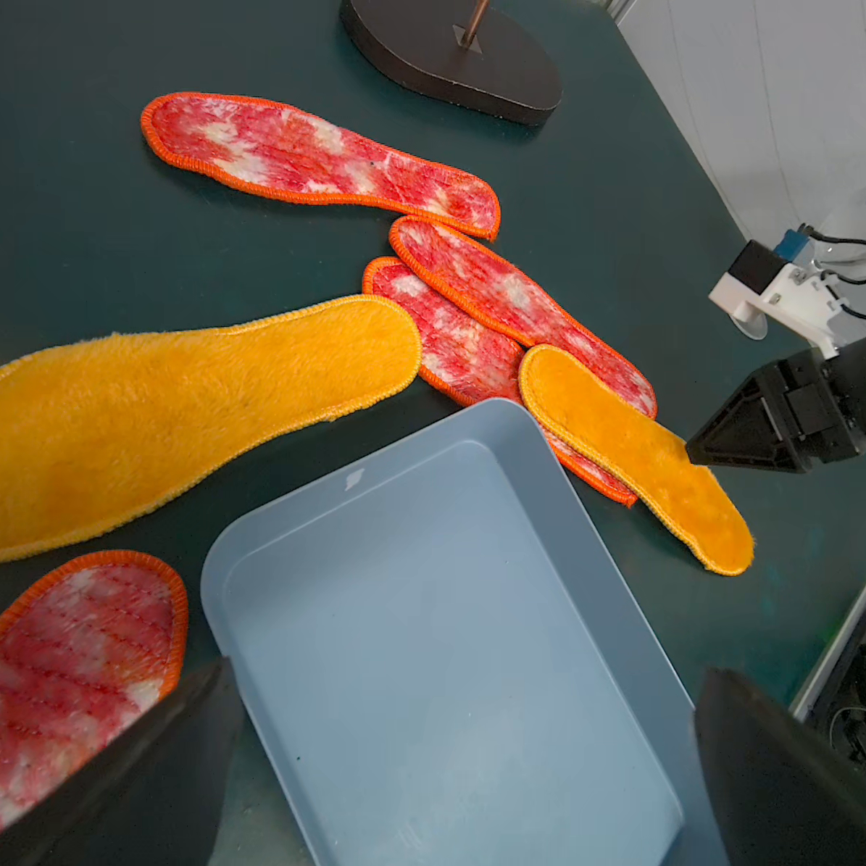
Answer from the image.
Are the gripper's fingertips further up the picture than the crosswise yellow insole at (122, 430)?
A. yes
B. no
B. no
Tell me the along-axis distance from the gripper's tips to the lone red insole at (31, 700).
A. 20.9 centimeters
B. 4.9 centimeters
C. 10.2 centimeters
B. 4.9 centimeters
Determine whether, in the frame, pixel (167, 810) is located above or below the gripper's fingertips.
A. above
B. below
B. below
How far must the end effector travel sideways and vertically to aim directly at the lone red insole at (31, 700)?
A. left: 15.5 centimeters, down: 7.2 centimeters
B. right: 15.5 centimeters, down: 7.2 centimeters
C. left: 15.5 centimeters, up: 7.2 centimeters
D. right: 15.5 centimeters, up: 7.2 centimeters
A. left: 15.5 centimeters, down: 7.2 centimeters
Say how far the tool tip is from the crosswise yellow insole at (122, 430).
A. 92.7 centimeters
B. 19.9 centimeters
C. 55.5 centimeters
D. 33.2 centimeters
B. 19.9 centimeters
